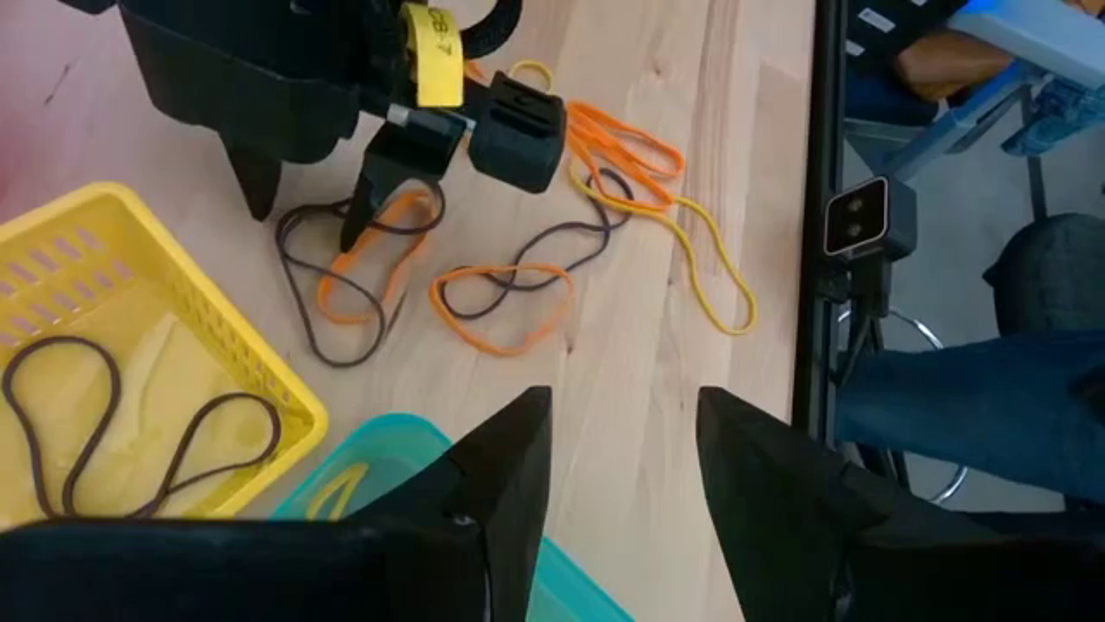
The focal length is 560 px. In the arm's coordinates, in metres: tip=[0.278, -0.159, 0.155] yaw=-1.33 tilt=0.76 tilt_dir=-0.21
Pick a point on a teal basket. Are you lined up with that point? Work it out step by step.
Teal basket: pixel (397, 441)
Where the gripper would land if it went straight down: (445, 464)
Offset right in the image ~ -0.025 m
Offset up in the image ~ 0.005 m
Image right, in the arm's axes = (cos(yaw), sin(yaw)) = (cos(-1.33), sin(-1.33)) = (0.238, -0.971)
Image up, in the arm's axes = (-sin(yaw), cos(yaw)) = (0.971, 0.238)
Move = offset right * image right + offset up * image up = -0.025 * (0.238, -0.971) + 0.005 * (0.971, 0.238) = (-0.001, 0.025) m
New position = tip + move = (0.278, -0.159) + (-0.001, 0.025) = (0.277, -0.134) m
Length of the move = sqrt((-0.001)**2 + 0.025**2) = 0.025 m
Lined up (within 0.02 m)? 0.025 >= 0.02, so no
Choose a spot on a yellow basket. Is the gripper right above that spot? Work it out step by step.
Yellow basket: pixel (90, 249)
Where the gripper would land if it went straight down: (445, 464)
Offset right in the image ~ -0.137 m
Offset up in the image ~ 0.068 m
Image right, in the arm's axes = (cos(yaw), sin(yaw)) = (cos(-1.33), sin(-1.33)) = (0.238, -0.971)
Image up, in the arm's axes = (-sin(yaw), cos(yaw)) = (0.971, 0.238)
Move = offset right * image right + offset up * image up = -0.137 * (0.238, -0.971) + 0.068 * (0.971, 0.238) = (0.033, 0.149) m
New position = tip + move = (0.278, -0.159) + (0.033, 0.149) = (0.311, -0.010) m
Length of the move = sqrt(0.033**2 + 0.149**2) = 0.153 m
Lined up (within 0.02 m)? 0.153 >= 0.02, so no
